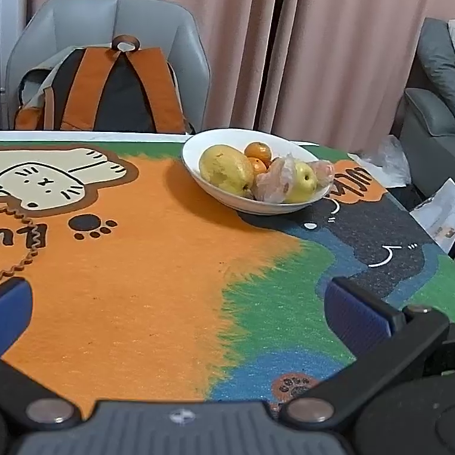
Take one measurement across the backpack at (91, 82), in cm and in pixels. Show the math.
True size ~ 34.4 cm
Endpoints: (20, 81), (176, 84)
Apparent size = sqrt((176 - 20)**2 + (84 - 81)**2) = 156 px
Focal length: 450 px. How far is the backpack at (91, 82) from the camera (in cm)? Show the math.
Distance = focal length * true size / apparent size = 450 * 34.4 / 156 = 99.2 cm
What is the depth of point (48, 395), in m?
0.062
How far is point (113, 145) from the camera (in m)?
0.661
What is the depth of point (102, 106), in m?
0.888
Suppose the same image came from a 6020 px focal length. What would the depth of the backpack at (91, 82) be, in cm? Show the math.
Distance = focal length * true size / apparent size = 6020 * 34.4 / 156 = 1327.5 cm
